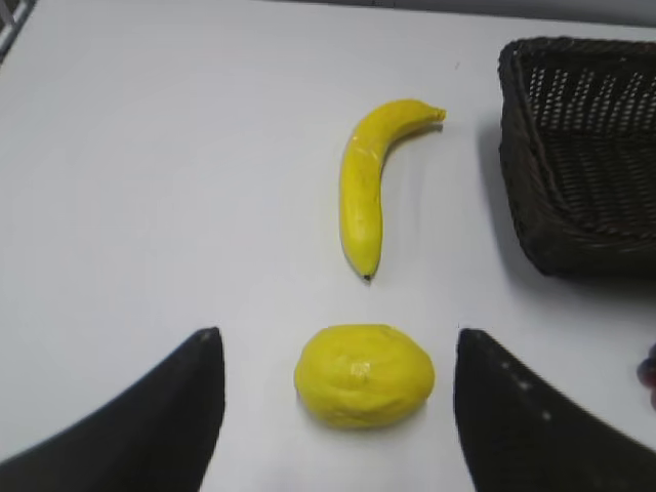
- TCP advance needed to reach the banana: 0.271 m
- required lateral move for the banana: Right
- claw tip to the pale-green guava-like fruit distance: 0.168 m
